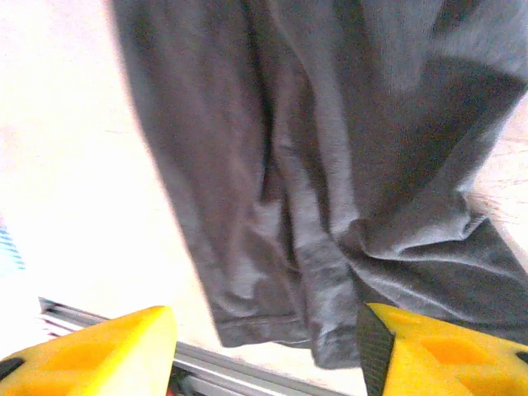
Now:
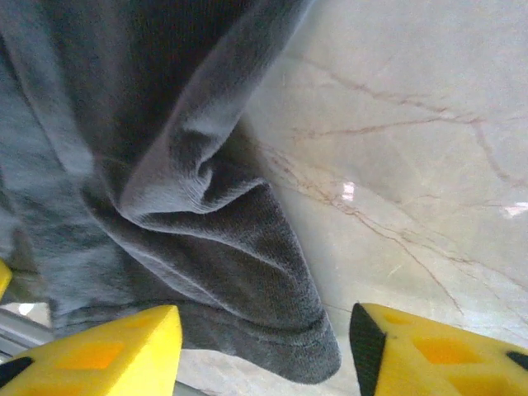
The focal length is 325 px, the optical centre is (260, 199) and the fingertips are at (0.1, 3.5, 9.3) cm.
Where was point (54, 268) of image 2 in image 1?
[321, 299]
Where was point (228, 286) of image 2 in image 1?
[460, 298]
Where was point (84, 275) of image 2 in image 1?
[335, 304]
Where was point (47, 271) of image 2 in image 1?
[318, 300]
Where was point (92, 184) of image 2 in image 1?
[346, 238]
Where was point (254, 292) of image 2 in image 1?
[487, 299]
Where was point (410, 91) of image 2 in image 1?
out of view
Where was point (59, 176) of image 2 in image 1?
[322, 235]
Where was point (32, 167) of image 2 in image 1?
[309, 231]
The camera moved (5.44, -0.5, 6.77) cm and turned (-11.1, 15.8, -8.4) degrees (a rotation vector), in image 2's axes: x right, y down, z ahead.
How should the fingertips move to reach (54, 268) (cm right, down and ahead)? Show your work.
Match in image 1: (321, 299)
Lens distortion: small
Without the rotation = (321, 299) rotated by (11.1, -15.8, 8.4) degrees = (220, 233)
Parallax in x = 220 - 54 = 166 px
Pixels from centre = 220 - 260 = -40 px
Depth = (focal length * move right - pixels from centre * move ahead) / parallax = (325 * 5.44 - (-40) * 6.77) / 166 = (1768 - (-270.8)) / 166 = 2038.8 / 166 = 12.3 cm
Right of the camera = (x - centre x) * depth / focal length = (54 - 260) * 12.3 / 325 = -7.8 cm
Down from the camera = (y - centre y) * depth / focal length = (268 - 199) * 12.3 / 325 = 2.6 cm
Offset = (right, down, depth) - fingertips = (-7.8, 2.6, 12.3) - (0.1, 3.5, 9.3) = (-7.9, -0.9, 3.0) cm
Would closing now pinch that exact spot? no
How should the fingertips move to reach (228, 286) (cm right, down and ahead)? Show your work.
Match in image 1: (460, 298)
Lens distortion: small
Without the rotation = (460, 298) rotated by (11.1, -15.8, 8.4) degrees = (337, 243)
Parallax in x = 337 - 228 = 109 px
Pixels from centre = 337 - 260 = 77 px
Depth = (focal length * move right - pixels from centre * move ahead) / parallax = (325 * 5.44 - 77 * 6.77) / 109 = (1768 - 521.29) / 109 = 1246.71 / 109 = 11.4 cm
Right of the camera = (x - centre x) * depth / focal length = (228 - 260) * 11.4 / 325 = -1.1 cm
Down from the camera = (y - centre y) * depth / focal length = (286 - 199) * 11.4 / 325 = 3.1 cm
Offset = (right, down, depth) - fingertips = (-1.1, 3.1, 11.4) - (0.1, 3.5, 9.3) = (-1.2, -0.4, 2.1) cm
Would closing now pinch that exact spot? no
